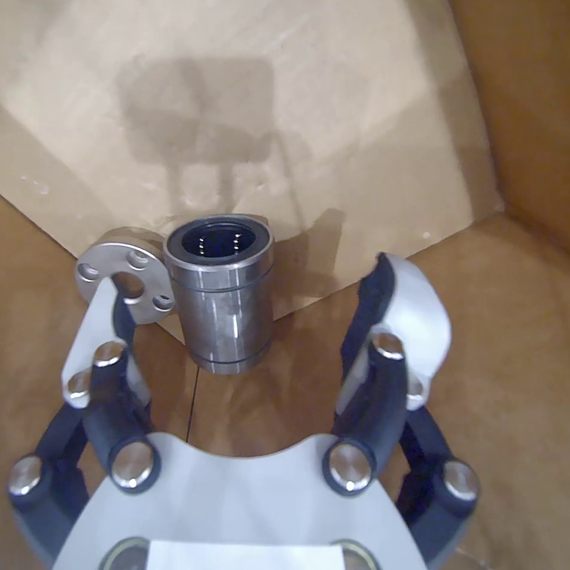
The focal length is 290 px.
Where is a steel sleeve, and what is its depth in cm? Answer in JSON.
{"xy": [222, 299], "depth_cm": 12.0}
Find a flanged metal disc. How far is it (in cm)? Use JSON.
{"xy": [130, 276], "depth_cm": 15.4}
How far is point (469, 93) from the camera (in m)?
0.117
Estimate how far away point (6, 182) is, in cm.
14.3
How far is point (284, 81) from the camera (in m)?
0.117
